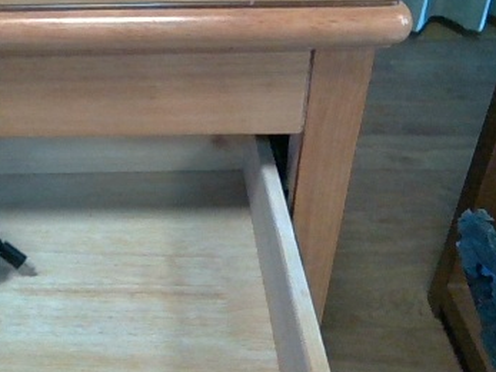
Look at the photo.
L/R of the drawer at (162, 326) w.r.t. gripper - left
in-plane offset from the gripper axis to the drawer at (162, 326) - 2 centimeters to the left, 23 centimeters down
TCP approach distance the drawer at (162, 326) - 17 centimeters
